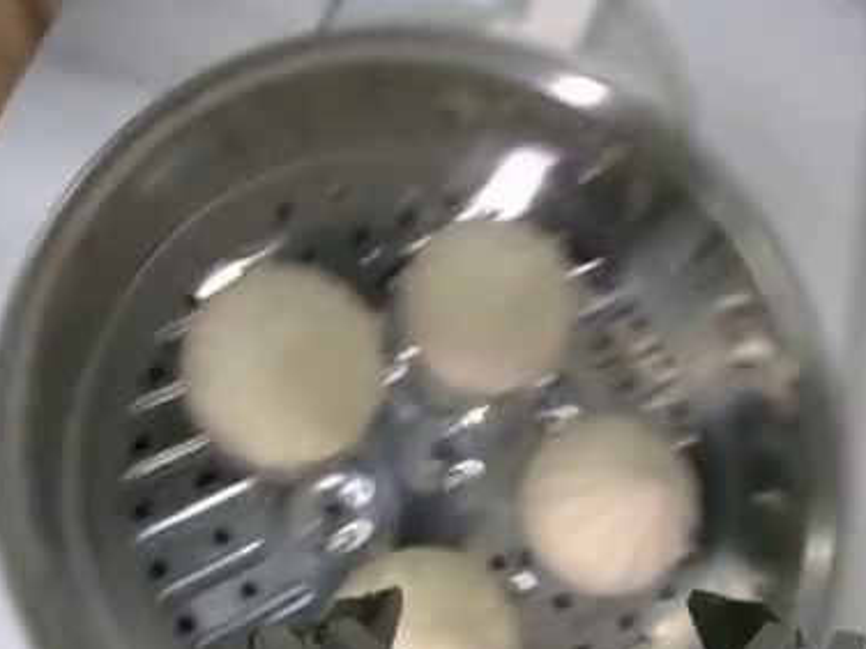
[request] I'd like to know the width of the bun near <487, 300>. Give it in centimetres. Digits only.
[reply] 7.4
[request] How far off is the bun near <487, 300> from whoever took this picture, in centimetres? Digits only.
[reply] 30.1
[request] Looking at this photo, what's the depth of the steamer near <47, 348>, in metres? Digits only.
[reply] 0.233
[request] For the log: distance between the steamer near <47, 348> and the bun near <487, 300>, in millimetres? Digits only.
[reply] 152
